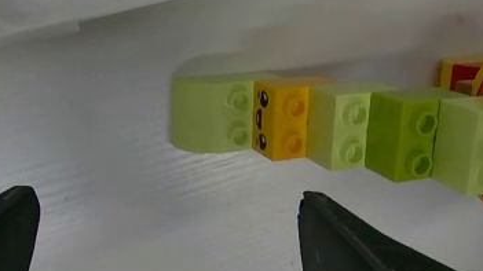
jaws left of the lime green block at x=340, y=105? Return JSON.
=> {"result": true}
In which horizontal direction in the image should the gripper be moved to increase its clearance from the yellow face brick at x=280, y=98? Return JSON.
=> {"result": "left"}
